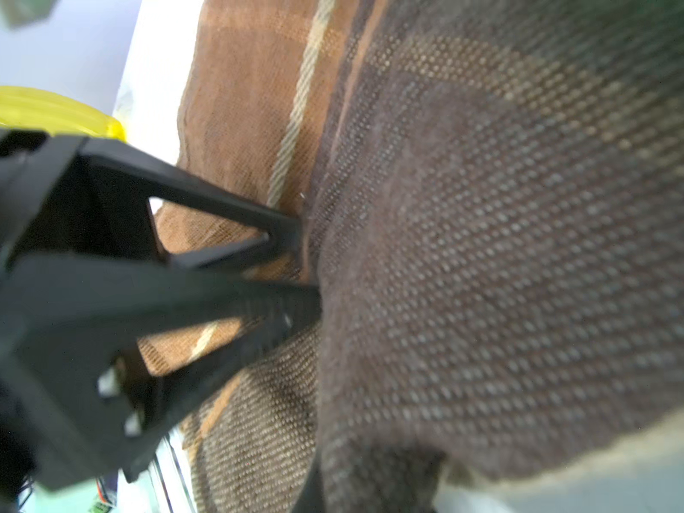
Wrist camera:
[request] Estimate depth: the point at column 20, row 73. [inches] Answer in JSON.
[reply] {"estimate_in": 14.5}
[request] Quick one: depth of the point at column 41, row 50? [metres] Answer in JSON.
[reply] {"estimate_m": 0.364}
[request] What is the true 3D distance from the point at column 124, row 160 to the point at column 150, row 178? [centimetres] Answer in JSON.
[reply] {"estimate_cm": 1.0}
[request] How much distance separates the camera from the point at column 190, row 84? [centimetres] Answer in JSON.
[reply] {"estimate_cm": 20.5}
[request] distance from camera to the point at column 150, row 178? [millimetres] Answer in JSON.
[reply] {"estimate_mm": 114}
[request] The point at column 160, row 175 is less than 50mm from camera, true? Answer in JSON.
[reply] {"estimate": false}
